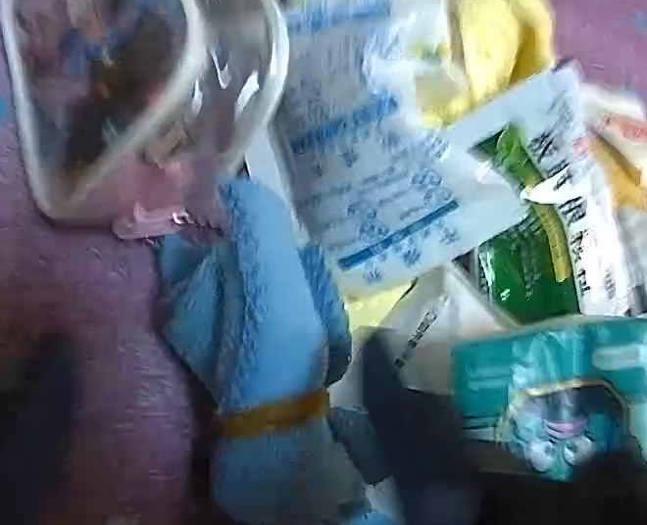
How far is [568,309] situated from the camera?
168 millimetres

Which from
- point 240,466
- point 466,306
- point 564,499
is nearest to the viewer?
point 564,499

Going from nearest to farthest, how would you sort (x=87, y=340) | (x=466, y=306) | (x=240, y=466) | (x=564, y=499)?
(x=564, y=499)
(x=240, y=466)
(x=87, y=340)
(x=466, y=306)

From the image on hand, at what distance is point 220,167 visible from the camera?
0.126 metres

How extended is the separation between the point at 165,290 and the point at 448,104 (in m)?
0.097

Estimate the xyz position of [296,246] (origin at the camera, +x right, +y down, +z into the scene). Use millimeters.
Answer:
(-6, -3, 127)

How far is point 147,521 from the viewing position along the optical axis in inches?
5.03

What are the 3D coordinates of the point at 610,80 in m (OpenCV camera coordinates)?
(0.165, -0.094, 0.302)

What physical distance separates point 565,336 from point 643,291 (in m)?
0.073

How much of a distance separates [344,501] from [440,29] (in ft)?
0.412

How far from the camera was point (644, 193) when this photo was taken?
0.237 meters

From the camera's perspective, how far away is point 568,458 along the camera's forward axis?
129 mm

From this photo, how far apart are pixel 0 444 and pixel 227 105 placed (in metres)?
0.079

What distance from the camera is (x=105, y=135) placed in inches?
4.78

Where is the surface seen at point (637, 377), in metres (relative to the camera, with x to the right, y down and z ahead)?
(0.074, 0.028, 0.126)

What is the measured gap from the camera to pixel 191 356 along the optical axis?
0.453 ft

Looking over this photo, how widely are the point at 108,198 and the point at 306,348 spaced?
0.055 metres

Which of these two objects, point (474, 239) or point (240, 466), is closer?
point (240, 466)

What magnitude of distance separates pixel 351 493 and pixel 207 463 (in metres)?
0.036

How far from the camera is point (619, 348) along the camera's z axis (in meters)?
0.129

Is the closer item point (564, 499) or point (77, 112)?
point (564, 499)

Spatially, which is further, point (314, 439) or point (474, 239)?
point (474, 239)

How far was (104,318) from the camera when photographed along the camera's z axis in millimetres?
143
